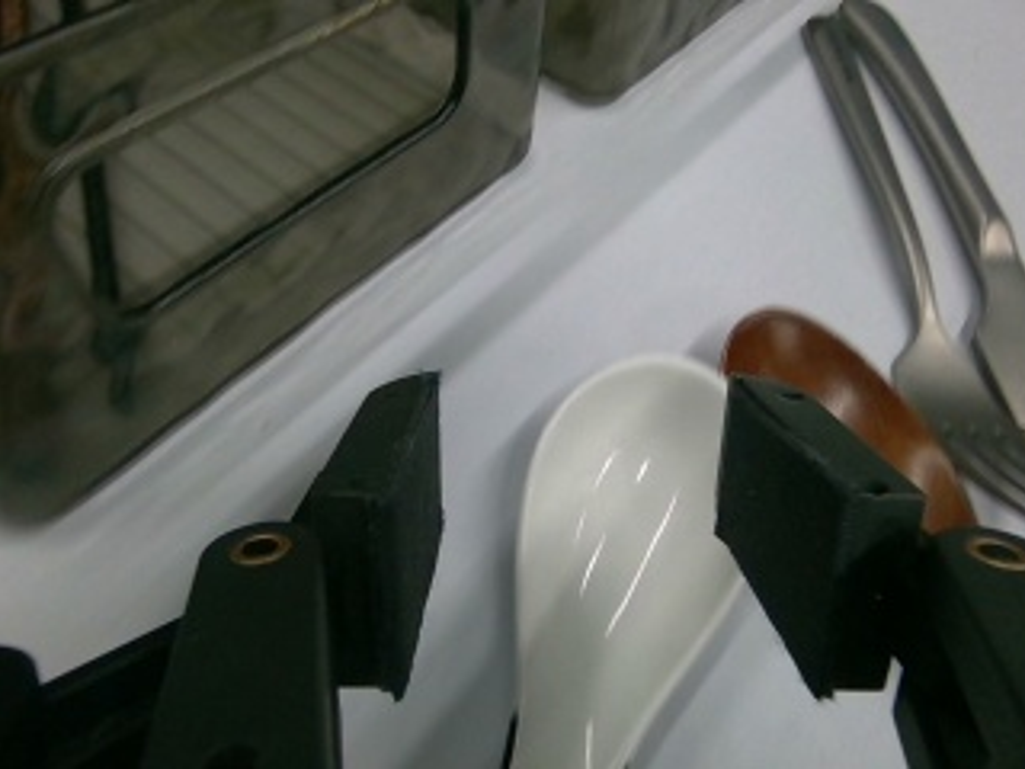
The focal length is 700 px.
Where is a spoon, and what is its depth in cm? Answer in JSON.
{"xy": [783, 347], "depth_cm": 14.0}
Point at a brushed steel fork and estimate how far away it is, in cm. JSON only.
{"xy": [940, 379], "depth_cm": 16.1}
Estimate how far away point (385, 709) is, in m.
0.121
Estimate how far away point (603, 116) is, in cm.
20.5
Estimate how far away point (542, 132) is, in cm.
19.9
